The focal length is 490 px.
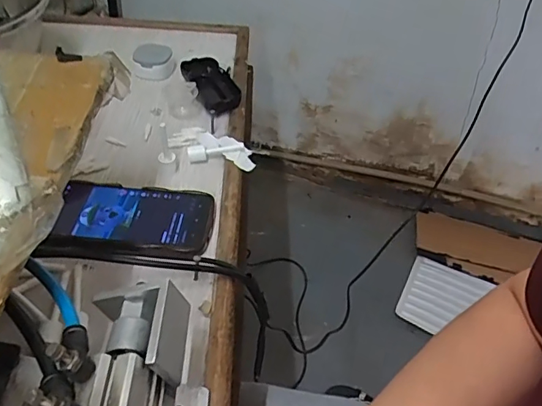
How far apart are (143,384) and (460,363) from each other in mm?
191

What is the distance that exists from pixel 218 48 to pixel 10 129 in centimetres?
47.6

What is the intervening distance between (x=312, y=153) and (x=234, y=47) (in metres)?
0.918

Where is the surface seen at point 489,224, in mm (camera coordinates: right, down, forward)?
(721, 71, 1631)

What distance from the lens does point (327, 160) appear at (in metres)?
1.667

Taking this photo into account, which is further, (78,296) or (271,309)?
(271,309)

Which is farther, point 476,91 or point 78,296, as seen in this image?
point 476,91

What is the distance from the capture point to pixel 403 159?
154.7 centimetres

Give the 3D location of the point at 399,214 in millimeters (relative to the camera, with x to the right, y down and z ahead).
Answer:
(434, 38, 1661)

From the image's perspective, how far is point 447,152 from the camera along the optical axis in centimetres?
149.8

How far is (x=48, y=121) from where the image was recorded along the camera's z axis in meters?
0.358

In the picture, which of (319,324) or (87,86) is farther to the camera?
(319,324)

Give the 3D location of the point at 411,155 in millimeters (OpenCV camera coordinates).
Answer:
(439, -151, 1535)

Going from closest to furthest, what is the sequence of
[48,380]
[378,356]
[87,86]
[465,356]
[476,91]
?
[48,380], [465,356], [87,86], [378,356], [476,91]

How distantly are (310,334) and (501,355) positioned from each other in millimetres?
1009

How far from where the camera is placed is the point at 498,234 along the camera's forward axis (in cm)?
161.2

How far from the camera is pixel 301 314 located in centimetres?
130.0

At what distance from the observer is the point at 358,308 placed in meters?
1.263

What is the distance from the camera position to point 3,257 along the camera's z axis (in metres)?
0.267

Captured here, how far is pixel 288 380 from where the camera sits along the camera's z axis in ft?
3.789

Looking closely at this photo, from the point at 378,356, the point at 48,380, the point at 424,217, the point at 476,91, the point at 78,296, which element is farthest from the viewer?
the point at 424,217

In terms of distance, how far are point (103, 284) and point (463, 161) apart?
124.2 centimetres

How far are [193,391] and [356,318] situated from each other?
953 millimetres
